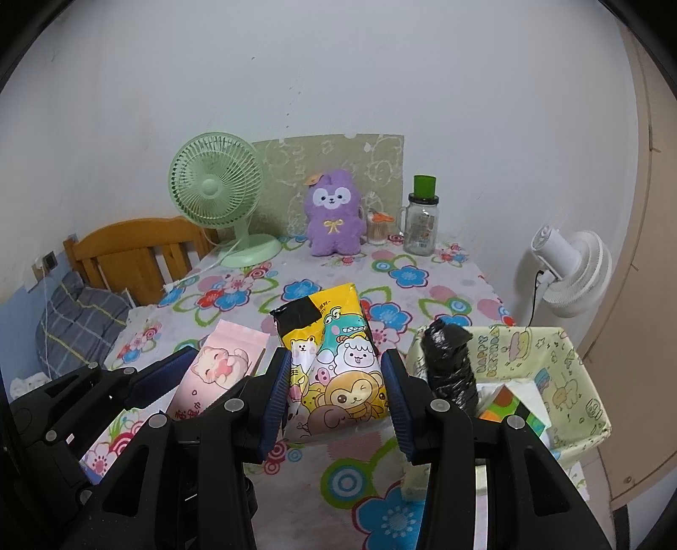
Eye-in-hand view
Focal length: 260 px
Prompt: 400 millimeters — is the spot at column 474, row 197 closer than that to the camera?
Options: Yes | No
Response: No

Prompt: How far is the spot at column 330, row 303 from the spot at column 140, row 194?
Options: 1406 millimeters | 603 millimeters | 921 millimeters
Response: 921 millimeters

Prompt: What's the depth to the spot at column 454, row 299?
Options: 448 millimeters | 1439 millimeters | 803 millimeters | 2581 millimeters
Response: 448 millimeters

